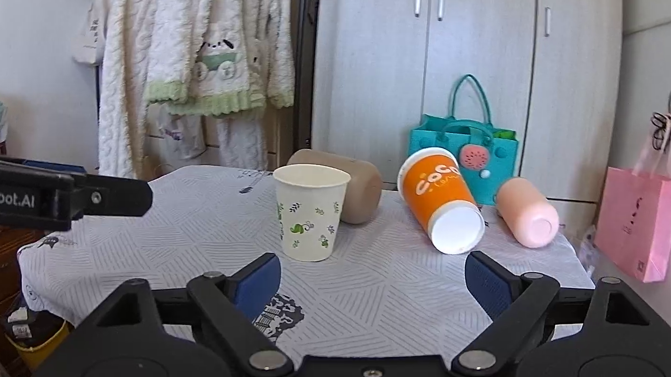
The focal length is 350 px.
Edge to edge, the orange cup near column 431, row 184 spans 6.9cm.
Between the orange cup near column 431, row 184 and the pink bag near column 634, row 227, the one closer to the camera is the orange cup.
